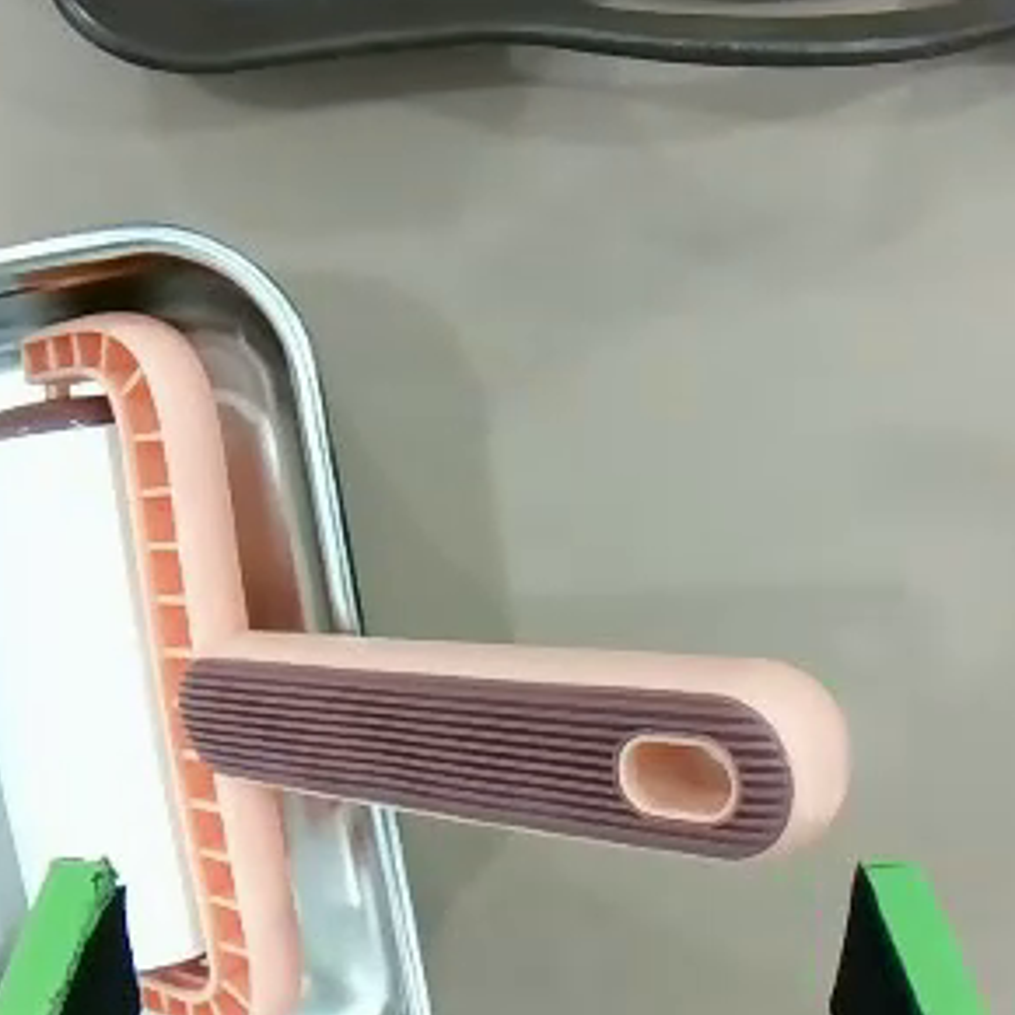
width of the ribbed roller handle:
2.4 centimeters.
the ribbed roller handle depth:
16.2 centimeters.
